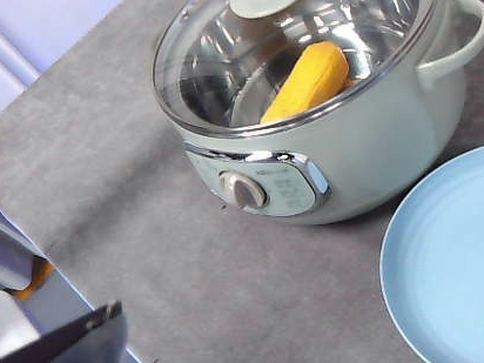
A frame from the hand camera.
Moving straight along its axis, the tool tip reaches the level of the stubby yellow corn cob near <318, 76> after 34 cm.
